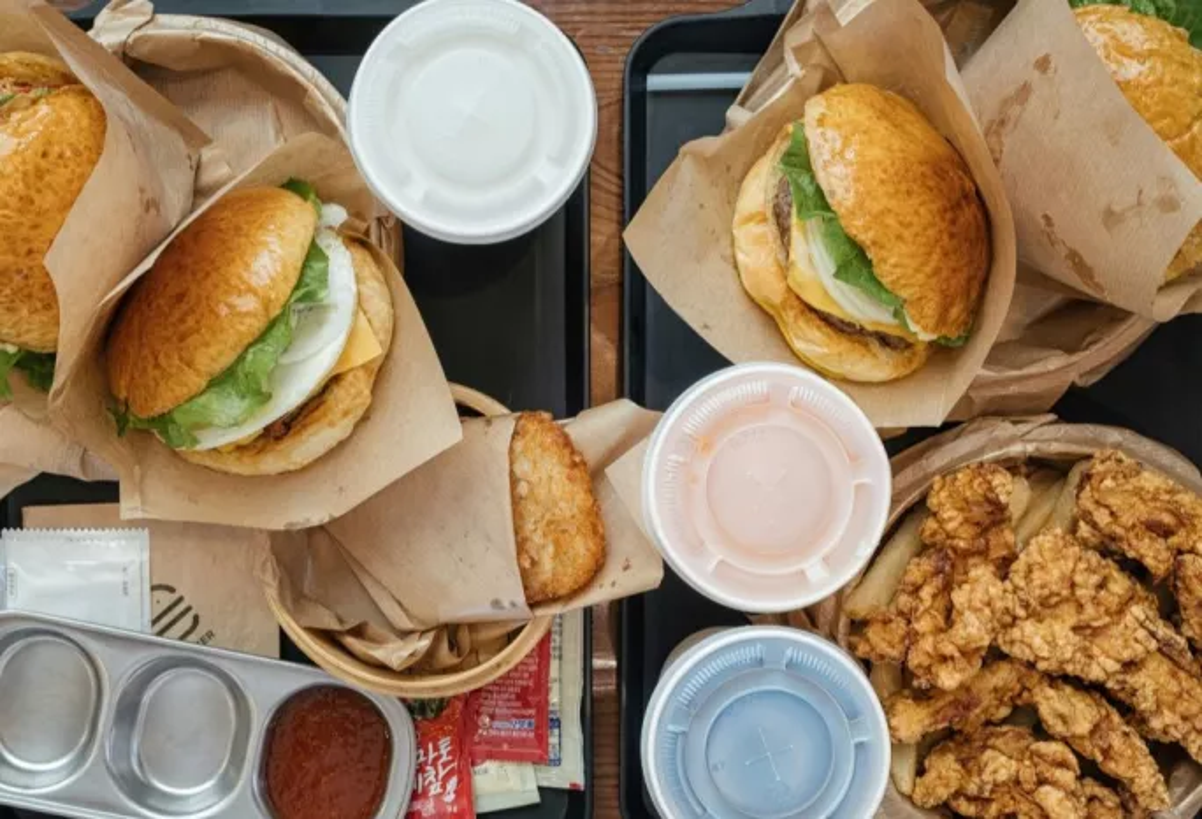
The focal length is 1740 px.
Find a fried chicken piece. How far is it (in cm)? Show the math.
Pixel: (1055, 716)
Edge pixels: (890, 698), (1157, 765)
Size in pixels = √((1157 − 890)² + (765 − 698)²) = 275 px
True size ≈ 10.4 cm
Depth = focal length × true size / size in pixels = 1740 × 10.4 / 275 = 65.8 cm
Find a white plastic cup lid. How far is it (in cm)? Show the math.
Pixel: (767, 487)
Edge pixels: (684, 394), (847, 580)
Size in pixels = √((847 − 684)² + (580 − 394)²) = 247 px
True size ≈ 8.9 cm
Depth = focal length × true size / size in pixels = 1740 × 8.9 / 247 = 62.7 cm
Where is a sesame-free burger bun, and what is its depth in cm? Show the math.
Pixel: (902, 201)
Edge pixels: (837, 86), (970, 327)
Size in pixels = √((970 − 837)² + (327 − 86)²) = 275 px
True size ≈ 9.8 cm
Depth = focal length × true size / size in pixels = 1740 × 9.8 / 275 = 62.0 cm
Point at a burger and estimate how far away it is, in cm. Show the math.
Pixel: (863, 236)
Edge pixels: (835, 88), (888, 380)
Size in pixels = √((888 − 835)² + (380 − 88)²) = 297 px
True size ≈ 10.6 cm
Depth = focal length × true size / size in pixels = 1740 × 10.6 / 297 = 62.1 cm
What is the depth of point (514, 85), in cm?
66.9
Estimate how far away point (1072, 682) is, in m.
0.668
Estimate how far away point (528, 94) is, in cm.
66.9
